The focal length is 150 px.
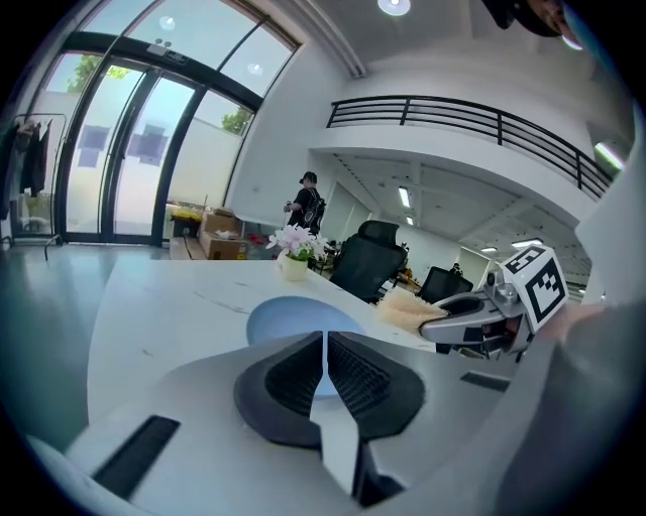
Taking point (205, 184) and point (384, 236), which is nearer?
point (384, 236)

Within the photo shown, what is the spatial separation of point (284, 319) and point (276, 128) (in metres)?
2.955

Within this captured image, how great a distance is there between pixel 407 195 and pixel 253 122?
131.59 inches

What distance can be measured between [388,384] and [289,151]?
312.9 cm

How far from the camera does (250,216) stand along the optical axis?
7.739 feet

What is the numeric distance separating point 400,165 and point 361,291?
2.919 m

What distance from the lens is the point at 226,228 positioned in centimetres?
182.7

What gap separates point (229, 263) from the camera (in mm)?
486

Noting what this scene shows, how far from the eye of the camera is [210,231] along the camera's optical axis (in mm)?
1664

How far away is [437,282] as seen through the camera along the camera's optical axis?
1333 mm

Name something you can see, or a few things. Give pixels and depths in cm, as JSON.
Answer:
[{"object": "plate", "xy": [293, 321], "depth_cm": 32.3}]

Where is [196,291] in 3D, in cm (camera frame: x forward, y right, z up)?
(29.1, -29.6, -8.0)

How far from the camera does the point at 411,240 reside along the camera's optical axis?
471.1 cm

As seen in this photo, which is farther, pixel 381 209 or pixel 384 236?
pixel 381 209

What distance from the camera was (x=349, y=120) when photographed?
2380mm

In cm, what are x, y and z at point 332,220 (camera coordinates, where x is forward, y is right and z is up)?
(424.0, 25.3, 106.3)

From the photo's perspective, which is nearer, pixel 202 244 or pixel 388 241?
pixel 388 241

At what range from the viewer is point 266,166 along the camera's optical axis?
2224 millimetres
